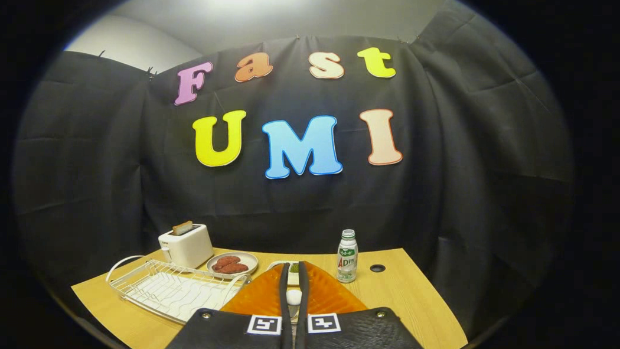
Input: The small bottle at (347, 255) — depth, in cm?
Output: 48.5 centimetres.
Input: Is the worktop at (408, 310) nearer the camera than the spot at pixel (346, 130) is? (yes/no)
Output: Yes.
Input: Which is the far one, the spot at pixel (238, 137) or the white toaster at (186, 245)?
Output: The spot at pixel (238, 137).
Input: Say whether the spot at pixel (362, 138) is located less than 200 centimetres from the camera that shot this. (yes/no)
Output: Yes.
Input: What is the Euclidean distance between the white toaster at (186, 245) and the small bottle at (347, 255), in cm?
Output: 55.2 centimetres.
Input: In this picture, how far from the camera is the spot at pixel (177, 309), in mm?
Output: 289 millimetres.
